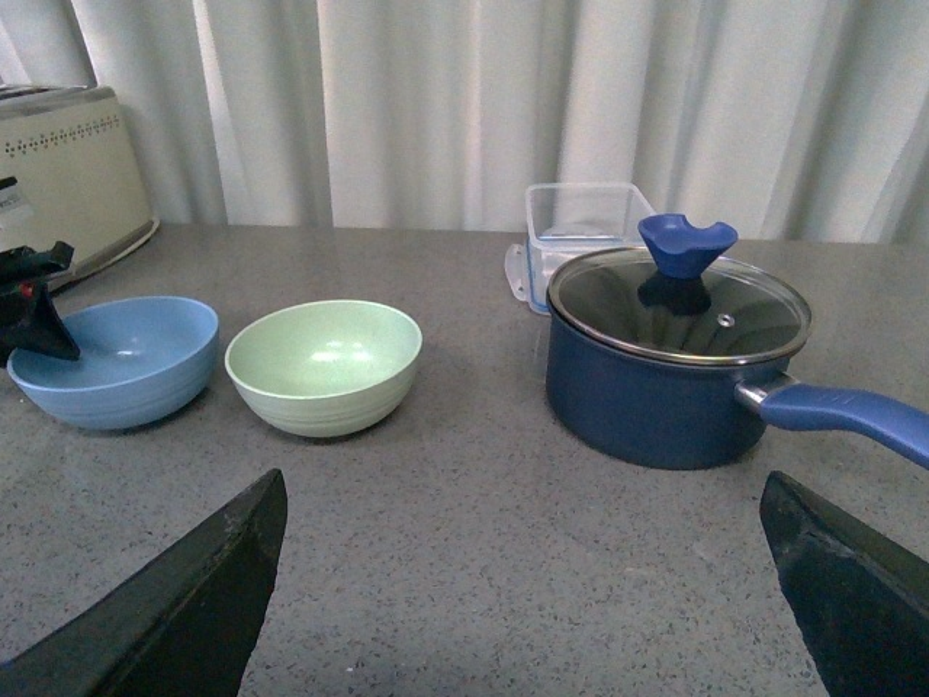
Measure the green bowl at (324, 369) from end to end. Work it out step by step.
Physical size: about 12.4 cm
Endpoints: (227, 368), (415, 368)
Size in the image = 415 - 227 = 188 px
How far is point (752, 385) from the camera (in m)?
0.33
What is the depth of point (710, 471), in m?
0.38
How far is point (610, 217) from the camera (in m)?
0.74
